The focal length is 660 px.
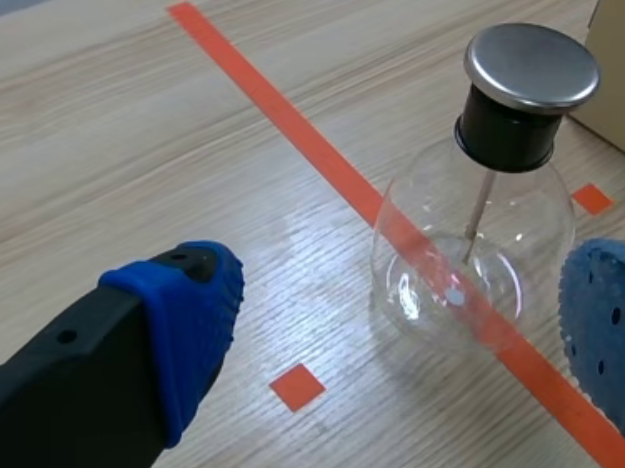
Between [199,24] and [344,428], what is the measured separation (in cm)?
33.8

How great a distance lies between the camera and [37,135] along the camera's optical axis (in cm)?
43.4

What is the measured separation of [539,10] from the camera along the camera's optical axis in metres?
0.515

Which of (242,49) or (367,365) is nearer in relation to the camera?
(367,365)

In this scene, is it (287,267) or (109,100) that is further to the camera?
(109,100)

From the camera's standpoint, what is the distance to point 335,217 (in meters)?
0.388

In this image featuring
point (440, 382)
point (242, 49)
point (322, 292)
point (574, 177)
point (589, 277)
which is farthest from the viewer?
point (242, 49)

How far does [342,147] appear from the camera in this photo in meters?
0.424

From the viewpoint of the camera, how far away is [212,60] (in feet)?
1.576

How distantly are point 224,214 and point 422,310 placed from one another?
5.12 inches

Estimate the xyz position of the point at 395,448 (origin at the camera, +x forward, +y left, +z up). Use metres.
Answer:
(0.302, -0.039, -0.100)

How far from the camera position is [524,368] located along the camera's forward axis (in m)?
0.325

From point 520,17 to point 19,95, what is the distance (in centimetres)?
37.5

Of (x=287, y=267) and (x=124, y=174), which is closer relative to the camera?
(x=287, y=267)

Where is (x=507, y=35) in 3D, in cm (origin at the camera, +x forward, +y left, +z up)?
(24.2, -7.3, 7.4)

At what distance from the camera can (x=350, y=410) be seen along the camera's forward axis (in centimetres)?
31.3

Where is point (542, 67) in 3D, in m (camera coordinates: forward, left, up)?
(0.231, -0.083, 0.060)

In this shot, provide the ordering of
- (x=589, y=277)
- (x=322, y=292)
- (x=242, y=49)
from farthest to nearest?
(x=242, y=49) → (x=322, y=292) → (x=589, y=277)

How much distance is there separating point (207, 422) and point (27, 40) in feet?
1.116

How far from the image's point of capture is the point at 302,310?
349 mm

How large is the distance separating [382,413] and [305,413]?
0.121ft

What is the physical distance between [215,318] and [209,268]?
0.033ft

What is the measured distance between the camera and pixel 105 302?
0.102 meters
